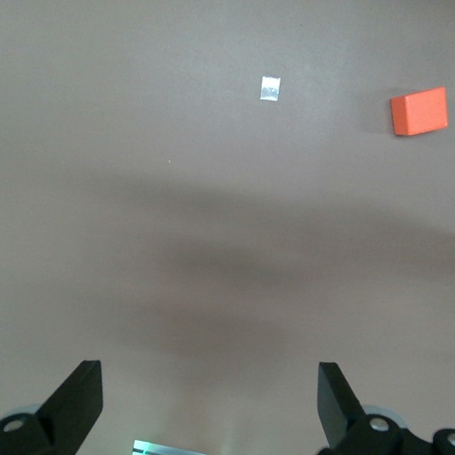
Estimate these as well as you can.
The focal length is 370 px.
The red block at <419, 113> — left of the gripper or not? Answer: no
